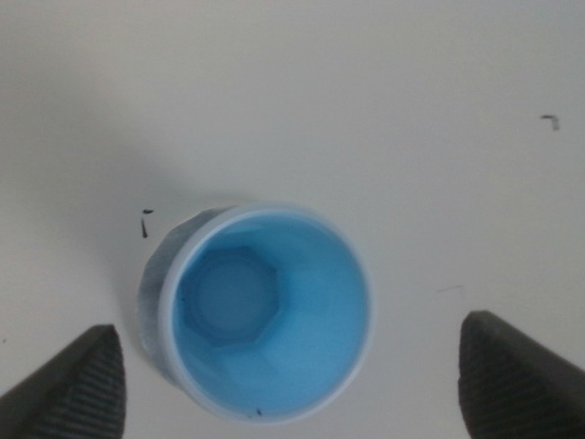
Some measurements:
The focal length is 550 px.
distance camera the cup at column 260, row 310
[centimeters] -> The camera is 24.0 centimeters from the cup at column 260, row 310.
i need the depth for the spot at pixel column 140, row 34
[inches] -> The camera is 9.5 inches from the spot at pixel column 140, row 34.
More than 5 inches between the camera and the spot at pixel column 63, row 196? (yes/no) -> Yes
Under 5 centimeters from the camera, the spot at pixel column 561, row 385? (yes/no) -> No
